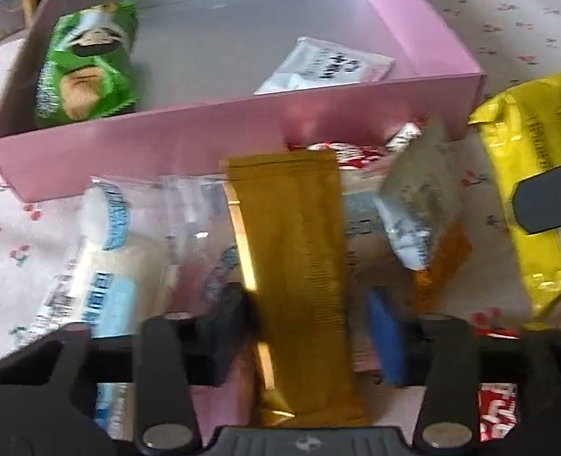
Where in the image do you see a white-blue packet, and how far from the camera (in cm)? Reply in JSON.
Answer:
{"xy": [113, 258], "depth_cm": 14.8}

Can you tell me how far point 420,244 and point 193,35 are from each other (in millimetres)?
238

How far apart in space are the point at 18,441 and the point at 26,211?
0.194 m

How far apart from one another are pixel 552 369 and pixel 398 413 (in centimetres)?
9.7

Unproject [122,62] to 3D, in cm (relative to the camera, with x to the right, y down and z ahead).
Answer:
(-8.6, -8.7, 23.5)

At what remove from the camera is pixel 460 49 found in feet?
0.749

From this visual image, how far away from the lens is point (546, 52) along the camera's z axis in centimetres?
29.6

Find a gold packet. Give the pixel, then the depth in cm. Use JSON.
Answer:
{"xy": [298, 251], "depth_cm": 13.7}

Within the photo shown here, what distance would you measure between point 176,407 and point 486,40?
0.334 metres

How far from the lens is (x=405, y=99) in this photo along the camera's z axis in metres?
0.215

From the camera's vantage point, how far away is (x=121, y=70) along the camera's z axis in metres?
0.233

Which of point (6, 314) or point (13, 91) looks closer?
point (6, 314)

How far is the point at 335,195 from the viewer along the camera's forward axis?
0.459 ft

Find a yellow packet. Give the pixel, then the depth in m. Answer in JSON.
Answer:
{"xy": [542, 136], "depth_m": 0.140}

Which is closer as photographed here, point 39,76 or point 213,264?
point 213,264

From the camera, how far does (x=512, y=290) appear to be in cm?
19.0

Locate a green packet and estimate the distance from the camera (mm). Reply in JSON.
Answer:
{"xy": [88, 67], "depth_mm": 225}

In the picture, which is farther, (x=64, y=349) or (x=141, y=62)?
(x=141, y=62)

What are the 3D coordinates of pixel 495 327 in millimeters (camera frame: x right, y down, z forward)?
(88, 43, 179)

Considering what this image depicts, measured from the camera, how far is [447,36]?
23.7 centimetres

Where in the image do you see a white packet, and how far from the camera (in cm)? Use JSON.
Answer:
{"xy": [323, 67], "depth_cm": 25.7}

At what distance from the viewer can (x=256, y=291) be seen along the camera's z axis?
5.36 inches

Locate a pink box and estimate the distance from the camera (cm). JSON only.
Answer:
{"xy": [196, 143], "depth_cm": 21.4}
